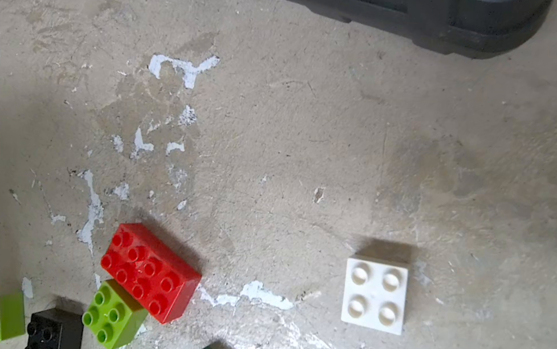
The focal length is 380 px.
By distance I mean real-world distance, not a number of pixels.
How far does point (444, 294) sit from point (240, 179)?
0.456ft

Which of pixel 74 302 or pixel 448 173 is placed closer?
pixel 448 173

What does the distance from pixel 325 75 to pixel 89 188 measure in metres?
0.201

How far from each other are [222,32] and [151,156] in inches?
3.86

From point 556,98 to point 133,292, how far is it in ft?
0.878

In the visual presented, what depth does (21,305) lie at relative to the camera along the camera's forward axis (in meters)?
0.319

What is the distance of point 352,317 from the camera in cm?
20.2

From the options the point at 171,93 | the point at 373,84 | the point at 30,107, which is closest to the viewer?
the point at 373,84

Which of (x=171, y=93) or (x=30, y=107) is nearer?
(x=171, y=93)

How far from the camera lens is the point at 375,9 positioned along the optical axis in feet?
0.613

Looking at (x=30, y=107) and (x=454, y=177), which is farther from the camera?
(x=30, y=107)

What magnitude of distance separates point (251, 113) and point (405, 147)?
102 mm

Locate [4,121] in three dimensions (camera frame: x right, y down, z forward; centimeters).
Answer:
(-24.4, -4.4, 35.0)

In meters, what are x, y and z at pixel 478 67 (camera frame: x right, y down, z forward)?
(0.111, -0.056, 0.210)

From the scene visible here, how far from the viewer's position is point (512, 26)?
0.158m

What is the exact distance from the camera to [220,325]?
0.255 metres

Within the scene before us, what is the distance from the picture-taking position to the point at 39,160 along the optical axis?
33.0 centimetres

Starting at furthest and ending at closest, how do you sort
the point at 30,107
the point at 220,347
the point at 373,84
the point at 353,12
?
the point at 30,107, the point at 220,347, the point at 373,84, the point at 353,12

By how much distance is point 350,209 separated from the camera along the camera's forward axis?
0.229 meters

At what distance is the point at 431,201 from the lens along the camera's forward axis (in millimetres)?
213

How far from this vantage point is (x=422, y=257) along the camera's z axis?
21.3 centimetres

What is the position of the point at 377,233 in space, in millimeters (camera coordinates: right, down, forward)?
(58, 32, 222)

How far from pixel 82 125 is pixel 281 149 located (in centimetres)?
17.4
